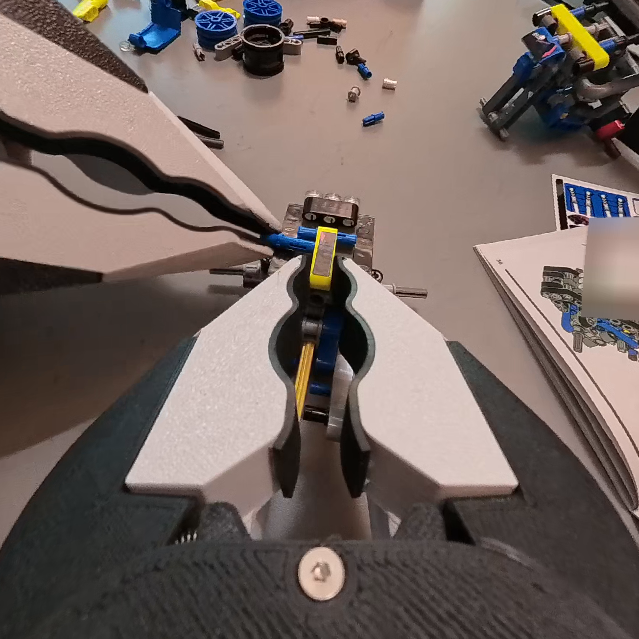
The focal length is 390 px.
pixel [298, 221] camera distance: 16.7 centimeters
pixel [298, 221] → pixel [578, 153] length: 22.2 centimeters
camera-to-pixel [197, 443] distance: 7.1 centimeters
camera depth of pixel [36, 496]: 6.4 centimeters
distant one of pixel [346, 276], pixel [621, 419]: Pixel [621, 419]
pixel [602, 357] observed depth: 17.6 centimeters
